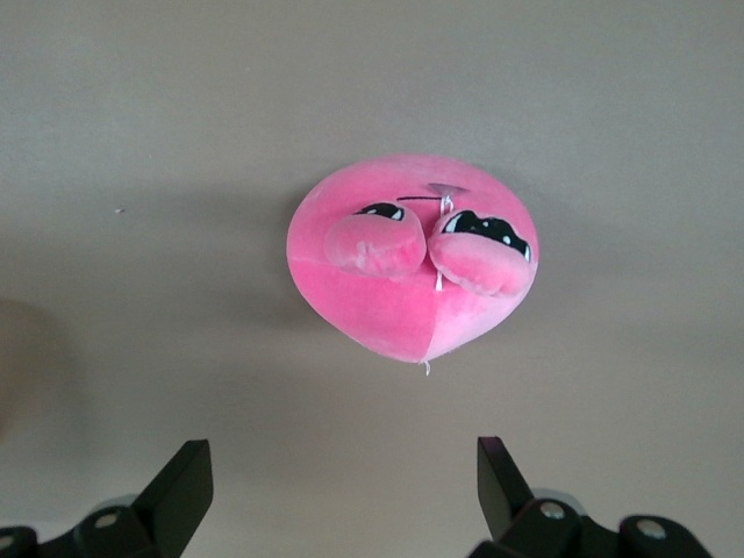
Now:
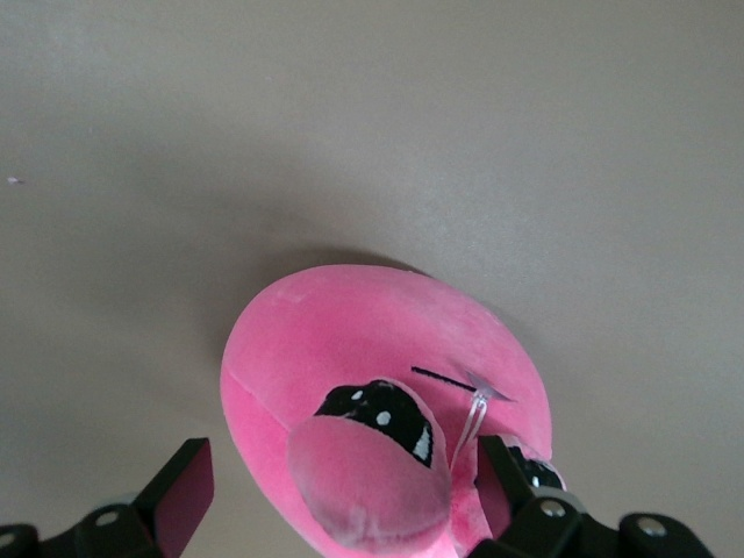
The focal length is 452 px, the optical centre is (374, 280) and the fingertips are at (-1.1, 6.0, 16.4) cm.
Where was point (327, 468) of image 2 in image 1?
[341, 236]
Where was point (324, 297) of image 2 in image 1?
[331, 184]
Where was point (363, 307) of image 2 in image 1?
[356, 178]
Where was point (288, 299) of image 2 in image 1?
[311, 198]
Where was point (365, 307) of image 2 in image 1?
[357, 177]
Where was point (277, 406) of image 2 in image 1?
[322, 255]
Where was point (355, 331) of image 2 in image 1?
[354, 192]
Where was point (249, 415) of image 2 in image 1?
[312, 276]
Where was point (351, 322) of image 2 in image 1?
[350, 188]
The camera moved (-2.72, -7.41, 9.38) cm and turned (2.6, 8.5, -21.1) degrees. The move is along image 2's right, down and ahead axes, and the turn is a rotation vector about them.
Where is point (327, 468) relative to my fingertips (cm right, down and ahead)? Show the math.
Match in image 1: (341, 236)
Lens distortion: small
Corrected for the turn = (341, 236) rotated by (-2.6, -8.5, 21.1) degrees = (289, 234)
Shift in y = 234 - 468 = -234 px
Pixels from centre = 234 - 280 = -46 px
Depth = (focal length * move down - pixels from centre * move ahead) / shift = (452 * (-7.41) - (-46) * 9.38) / (-234) = (-3349.32 - (-431.48)) / (-234) = -2917.84 / (-234) = 12.5 cm
Right of the camera = (x - centre x) * depth / focal length = (327 - 374) * 12.5 / 452 = -1.3 cm
Down from the camera = (y - centre y) * depth / focal length = (468 - 280) * 12.5 / 452 = 5.2 cm
Offset = (right, down, depth) - fingertips = (-1.3, 5.2, 12.5) - (-1.1, 6.0, 16.4) = (-0.2, -0.8, -3.9) cm
Between the fingers? maybe
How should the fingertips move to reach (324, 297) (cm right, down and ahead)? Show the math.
Match in image 1: (331, 184)
Lens distortion: small
Corrected for the turn = (331, 184) rotated by (-2.6, -8.5, 21.1) degrees = (299, 182)
Shift in y = 182 - 297 = -115 px
Pixels from centre = 182 - 280 = -98 px
Depth = (focal length * move down - pixels from centre * move ahead) / shift = (452 * (-7.41) - (-98) * 9.38) / (-115) = (-3349.32 - (-919.24)) / (-115) = -2430.08 / (-115) = 21.1 cm
Right of the camera = (x - centre x) * depth / focal length = (324 - 374) * 21.1 / 452 = -2.3 cm
Down from the camera = (y - centre y) * depth / focal length = (297 - 280) * 21.1 / 452 = 0.8 cm
Offset = (right, down, depth) - fingertips = (-2.3, 0.8, 21.1) - (-1.1, 6.0, 16.4) = (-1.2, -5.2, 4.7) cm
Between the fingers? no
